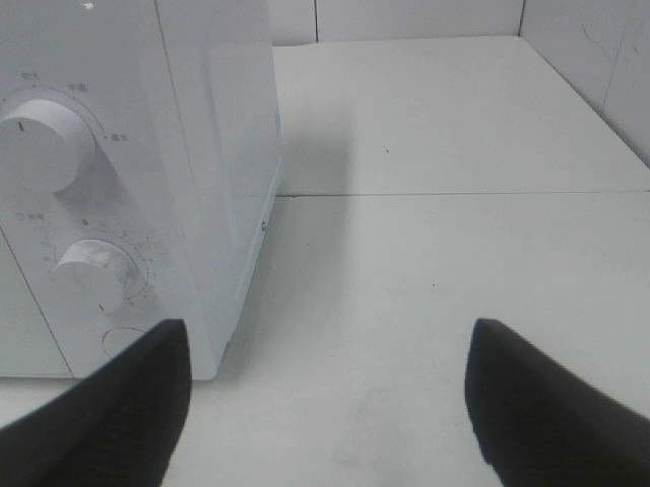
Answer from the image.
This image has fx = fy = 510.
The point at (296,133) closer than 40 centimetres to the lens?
no
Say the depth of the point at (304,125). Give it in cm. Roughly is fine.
I'd estimate 71 centimetres.
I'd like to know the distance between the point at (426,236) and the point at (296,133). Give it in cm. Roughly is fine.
Just about 28 centimetres.
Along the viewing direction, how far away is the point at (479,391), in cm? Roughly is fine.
Depth: 11 centimetres.
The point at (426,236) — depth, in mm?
The camera is 475 millimetres from the point at (426,236).
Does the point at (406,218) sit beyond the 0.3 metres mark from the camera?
yes
